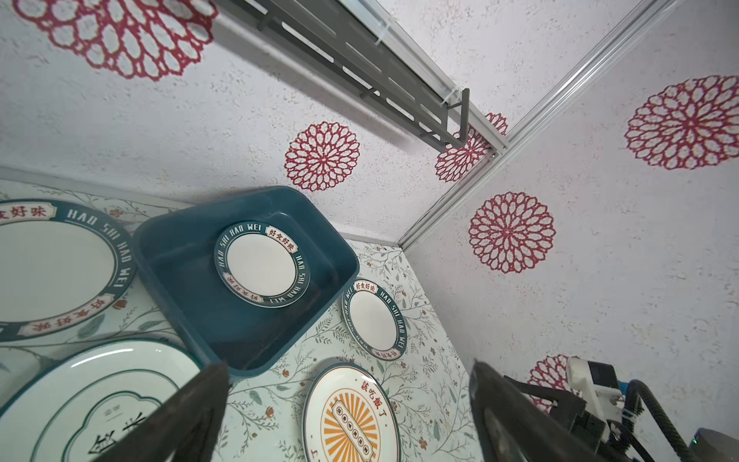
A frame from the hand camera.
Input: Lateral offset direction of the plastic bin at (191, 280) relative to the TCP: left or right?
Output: Should be left.
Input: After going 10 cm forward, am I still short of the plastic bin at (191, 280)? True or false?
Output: True
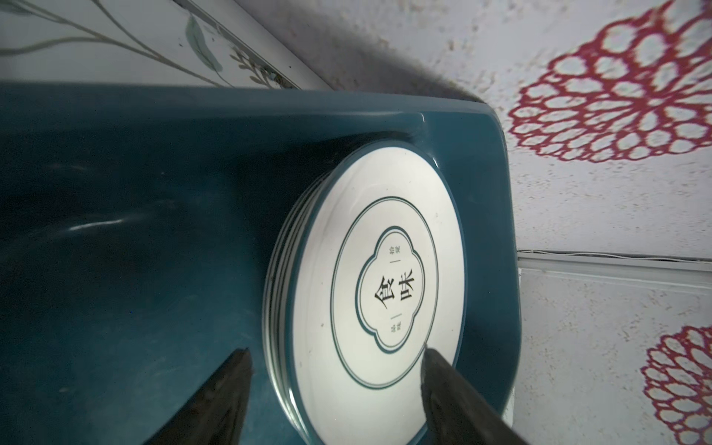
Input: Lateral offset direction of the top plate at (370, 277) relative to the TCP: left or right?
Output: Should be right.
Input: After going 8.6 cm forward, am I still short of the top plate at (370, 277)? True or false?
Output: False
